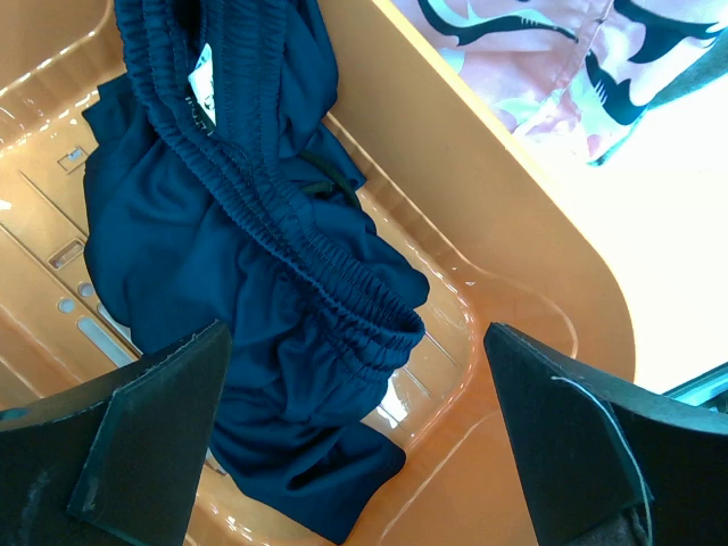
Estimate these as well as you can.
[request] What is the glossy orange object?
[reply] It is a plastic bin or basket.
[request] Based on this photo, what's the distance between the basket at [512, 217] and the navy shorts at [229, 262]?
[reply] 0.162 meters.
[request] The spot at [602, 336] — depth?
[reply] 0.243 meters.
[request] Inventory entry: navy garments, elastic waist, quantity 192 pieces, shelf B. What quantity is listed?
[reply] 192 pieces
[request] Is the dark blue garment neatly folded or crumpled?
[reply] The dark blue garment is crumpled.
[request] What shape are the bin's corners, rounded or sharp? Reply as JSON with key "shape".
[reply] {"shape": "rounded"}
